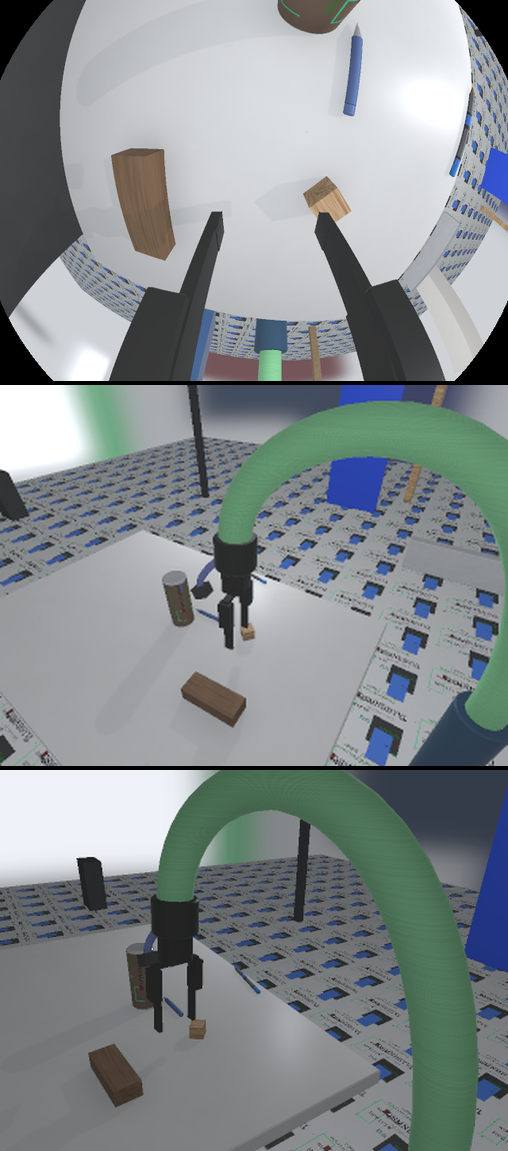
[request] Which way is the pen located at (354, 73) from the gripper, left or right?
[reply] right
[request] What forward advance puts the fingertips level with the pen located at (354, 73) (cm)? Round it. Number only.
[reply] 3
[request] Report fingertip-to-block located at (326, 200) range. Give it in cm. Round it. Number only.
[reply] 5
